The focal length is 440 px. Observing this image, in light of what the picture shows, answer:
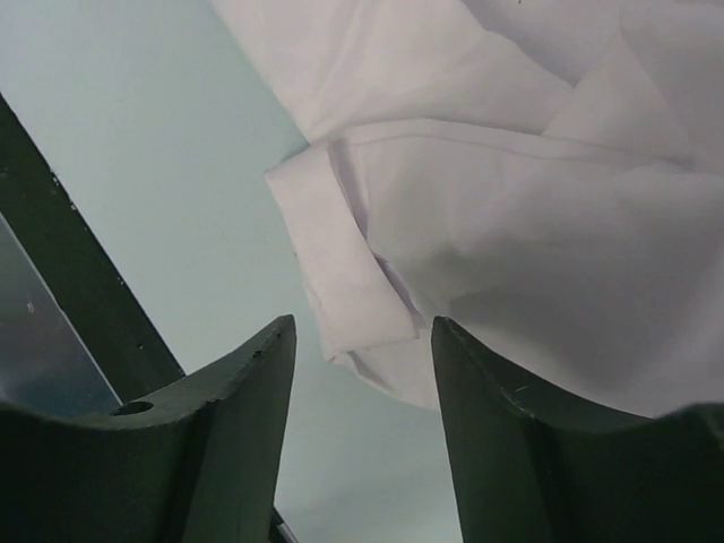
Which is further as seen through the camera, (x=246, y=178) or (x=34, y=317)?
(x=34, y=317)

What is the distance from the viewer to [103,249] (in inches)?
14.38

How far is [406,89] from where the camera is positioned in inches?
7.00

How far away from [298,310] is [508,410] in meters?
0.196

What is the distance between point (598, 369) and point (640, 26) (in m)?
0.117

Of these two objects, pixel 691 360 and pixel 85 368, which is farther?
pixel 85 368

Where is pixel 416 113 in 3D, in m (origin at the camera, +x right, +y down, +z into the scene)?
(0.020, -0.065, 0.179)

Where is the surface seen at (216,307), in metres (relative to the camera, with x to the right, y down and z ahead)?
(-0.103, 0.022, 0.303)

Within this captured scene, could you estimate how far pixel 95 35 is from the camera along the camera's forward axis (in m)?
0.284

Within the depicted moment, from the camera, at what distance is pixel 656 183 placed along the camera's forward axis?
0.141 m

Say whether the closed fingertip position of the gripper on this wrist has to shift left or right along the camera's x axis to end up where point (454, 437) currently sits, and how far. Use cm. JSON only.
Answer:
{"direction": "right", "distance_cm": 2.5}

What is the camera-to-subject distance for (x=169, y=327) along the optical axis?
348 millimetres

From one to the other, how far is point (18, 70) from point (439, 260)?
1.258ft

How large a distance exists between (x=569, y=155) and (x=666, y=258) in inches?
1.86

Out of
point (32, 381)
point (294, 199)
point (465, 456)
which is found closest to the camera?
point (465, 456)

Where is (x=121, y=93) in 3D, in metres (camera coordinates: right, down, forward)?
(-0.161, -0.119, 0.288)

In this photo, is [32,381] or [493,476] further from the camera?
[32,381]

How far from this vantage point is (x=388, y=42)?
17.5 cm

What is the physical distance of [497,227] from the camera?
0.171m

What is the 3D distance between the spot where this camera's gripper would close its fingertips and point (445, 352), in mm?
30

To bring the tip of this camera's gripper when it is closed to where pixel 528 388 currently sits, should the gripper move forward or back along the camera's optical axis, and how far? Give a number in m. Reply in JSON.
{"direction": "back", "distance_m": 0.064}

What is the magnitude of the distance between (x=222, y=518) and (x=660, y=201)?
0.152 m

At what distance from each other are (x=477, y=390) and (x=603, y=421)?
0.032m

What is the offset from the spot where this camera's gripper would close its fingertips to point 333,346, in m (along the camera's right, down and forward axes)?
(-0.018, 0.023, 0.094)

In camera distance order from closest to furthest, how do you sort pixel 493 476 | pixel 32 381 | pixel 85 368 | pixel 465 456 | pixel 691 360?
pixel 493 476
pixel 465 456
pixel 691 360
pixel 85 368
pixel 32 381

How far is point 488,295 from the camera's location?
0.184 m

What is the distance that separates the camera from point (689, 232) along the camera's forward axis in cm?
14.0
